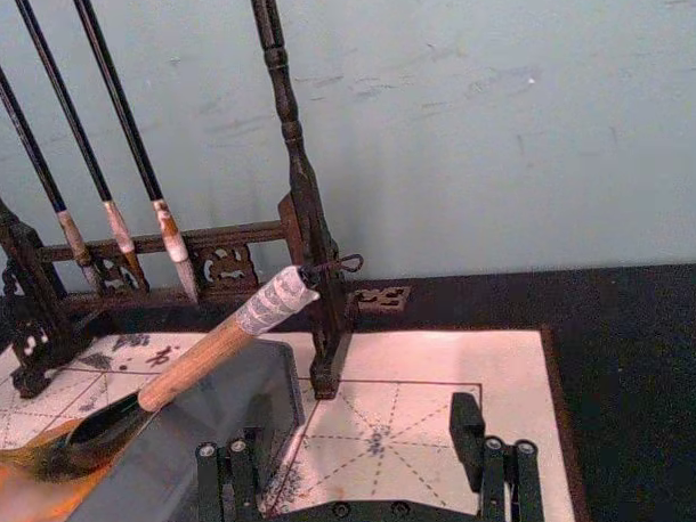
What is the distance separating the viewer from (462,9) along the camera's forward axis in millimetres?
315

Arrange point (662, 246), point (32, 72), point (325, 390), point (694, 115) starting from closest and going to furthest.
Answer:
point (325, 390), point (694, 115), point (662, 246), point (32, 72)

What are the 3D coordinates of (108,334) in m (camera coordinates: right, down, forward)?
(-0.230, 0.071, 0.425)

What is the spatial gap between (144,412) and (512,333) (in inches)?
9.27

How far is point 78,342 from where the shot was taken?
39.7 centimetres

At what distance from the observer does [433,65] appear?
0.336 m

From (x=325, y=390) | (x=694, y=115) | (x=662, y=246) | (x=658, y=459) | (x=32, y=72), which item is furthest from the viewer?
(x=32, y=72)

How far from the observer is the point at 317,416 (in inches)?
11.00

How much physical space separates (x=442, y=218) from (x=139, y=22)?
0.305 meters

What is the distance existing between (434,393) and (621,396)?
104mm

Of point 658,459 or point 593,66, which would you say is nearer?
point 658,459

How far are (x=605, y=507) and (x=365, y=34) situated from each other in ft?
1.078

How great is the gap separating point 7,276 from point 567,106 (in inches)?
17.60

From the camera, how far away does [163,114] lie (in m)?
0.410

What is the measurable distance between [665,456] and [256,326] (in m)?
0.207

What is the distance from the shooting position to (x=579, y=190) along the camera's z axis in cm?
35.1

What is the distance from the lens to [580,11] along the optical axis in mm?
299

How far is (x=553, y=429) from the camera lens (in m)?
0.239

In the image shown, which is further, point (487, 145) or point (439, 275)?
point (439, 275)

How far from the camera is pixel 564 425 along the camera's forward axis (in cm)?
23.9

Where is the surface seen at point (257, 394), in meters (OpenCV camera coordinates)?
(-0.046, 0.068, 0.225)

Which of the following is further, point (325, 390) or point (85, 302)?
point (85, 302)

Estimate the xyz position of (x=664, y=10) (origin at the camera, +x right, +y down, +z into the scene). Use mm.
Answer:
(202, -160, 289)
